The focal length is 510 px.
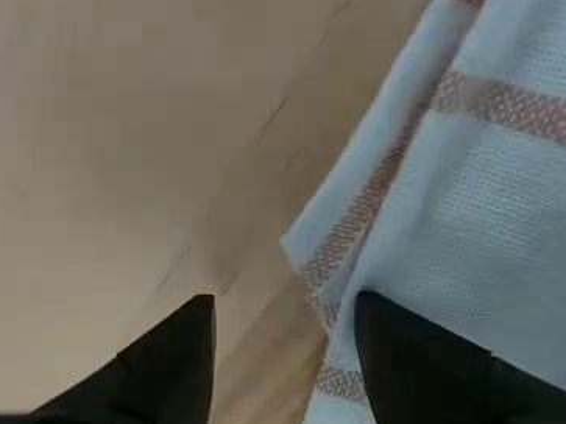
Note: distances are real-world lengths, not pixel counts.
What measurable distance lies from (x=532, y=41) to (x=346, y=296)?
6.0 cm

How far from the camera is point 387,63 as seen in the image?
0.099 meters

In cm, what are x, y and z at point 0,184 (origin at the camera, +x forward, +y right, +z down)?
(11.3, -6.6, -0.6)

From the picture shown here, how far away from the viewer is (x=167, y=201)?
0.367ft

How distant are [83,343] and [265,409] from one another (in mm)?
51

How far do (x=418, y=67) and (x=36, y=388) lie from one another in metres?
0.125

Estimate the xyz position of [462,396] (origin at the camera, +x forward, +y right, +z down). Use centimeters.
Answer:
(6.7, 2.3, 2.4)

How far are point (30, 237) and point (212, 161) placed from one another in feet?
0.165

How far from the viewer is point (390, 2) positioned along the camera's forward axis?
3.78 inches

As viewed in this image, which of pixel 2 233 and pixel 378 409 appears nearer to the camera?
pixel 378 409

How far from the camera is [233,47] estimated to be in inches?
3.92

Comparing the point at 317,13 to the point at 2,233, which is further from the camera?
the point at 2,233

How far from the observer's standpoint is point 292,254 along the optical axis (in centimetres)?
11.2

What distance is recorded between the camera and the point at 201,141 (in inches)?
4.18

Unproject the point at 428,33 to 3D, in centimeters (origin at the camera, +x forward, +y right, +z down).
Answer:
(9.5, 2.6, -3.3)

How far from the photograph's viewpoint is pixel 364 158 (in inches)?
4.10

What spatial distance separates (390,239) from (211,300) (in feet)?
0.128

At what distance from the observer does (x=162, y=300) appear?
0.399 feet

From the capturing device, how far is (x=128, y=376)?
0.212 feet

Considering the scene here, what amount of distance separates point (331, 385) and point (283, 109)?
0.065 meters
